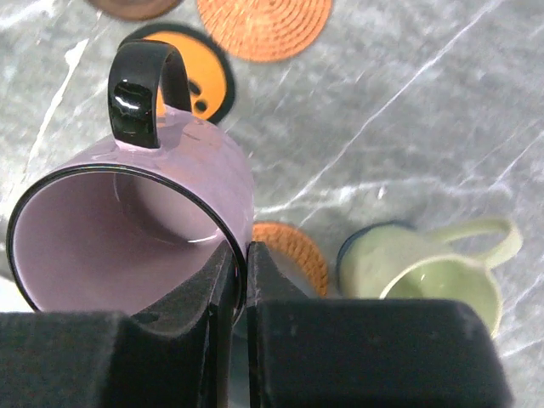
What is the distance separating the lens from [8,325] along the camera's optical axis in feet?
0.108

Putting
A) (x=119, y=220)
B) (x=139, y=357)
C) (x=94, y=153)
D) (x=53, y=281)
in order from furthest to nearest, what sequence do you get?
(x=119, y=220) > (x=53, y=281) > (x=94, y=153) > (x=139, y=357)

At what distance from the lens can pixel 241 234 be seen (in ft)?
0.431

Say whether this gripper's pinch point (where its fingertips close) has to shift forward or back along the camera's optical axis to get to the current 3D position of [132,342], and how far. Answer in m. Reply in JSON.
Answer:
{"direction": "back", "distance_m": 0.115}

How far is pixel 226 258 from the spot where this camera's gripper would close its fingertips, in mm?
31

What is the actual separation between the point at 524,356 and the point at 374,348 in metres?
0.434

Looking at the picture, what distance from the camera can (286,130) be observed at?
0.294m

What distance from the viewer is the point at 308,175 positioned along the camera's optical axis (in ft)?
0.998

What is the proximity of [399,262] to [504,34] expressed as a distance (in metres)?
0.209

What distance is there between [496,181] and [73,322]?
36.2 cm

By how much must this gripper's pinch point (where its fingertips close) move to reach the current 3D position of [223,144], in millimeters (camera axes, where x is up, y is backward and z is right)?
(43, -9, -9)

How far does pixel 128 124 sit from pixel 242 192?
2.06 inches

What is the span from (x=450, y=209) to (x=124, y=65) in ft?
0.972

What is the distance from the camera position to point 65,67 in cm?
26.5

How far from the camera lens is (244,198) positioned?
14.9cm

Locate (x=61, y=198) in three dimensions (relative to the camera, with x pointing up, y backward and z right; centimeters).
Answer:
(0.2, -14.0, -8.2)

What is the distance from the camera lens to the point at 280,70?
28.4 cm

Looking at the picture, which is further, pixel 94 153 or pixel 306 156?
pixel 306 156

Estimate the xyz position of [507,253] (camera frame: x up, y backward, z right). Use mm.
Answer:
(-33, -247, 154)

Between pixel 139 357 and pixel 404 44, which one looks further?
pixel 404 44

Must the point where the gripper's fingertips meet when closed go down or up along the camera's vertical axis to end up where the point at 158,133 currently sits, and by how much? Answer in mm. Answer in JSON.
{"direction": "up", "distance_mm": 44}

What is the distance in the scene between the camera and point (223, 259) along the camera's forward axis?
0.380 feet

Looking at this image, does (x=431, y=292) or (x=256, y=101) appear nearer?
(x=256, y=101)

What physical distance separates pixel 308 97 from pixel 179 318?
0.810 feet

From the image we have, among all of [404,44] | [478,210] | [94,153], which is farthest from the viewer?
[478,210]

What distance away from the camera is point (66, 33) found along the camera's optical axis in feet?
0.855

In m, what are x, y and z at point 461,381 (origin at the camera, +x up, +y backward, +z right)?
(-0.015, -0.031, 0.016)
